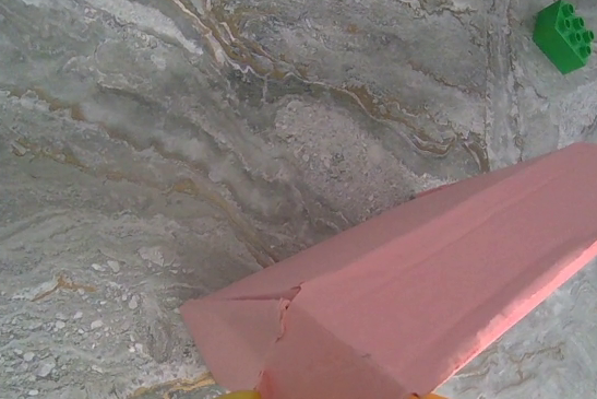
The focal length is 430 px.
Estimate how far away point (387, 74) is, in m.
0.261
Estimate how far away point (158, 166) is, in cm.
18.7
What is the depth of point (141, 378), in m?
0.177
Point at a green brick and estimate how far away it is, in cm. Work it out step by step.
Pixel: (561, 36)
Edges: (543, 10), (584, 64)
Apparent span = √((584 - 543)² + (64 - 10)²) = 68 px
Real span ≈ 5.5 cm
Distance from the camera = focal length · real span / apparent span = 430 · 5.5 / 68 = 34.8 cm
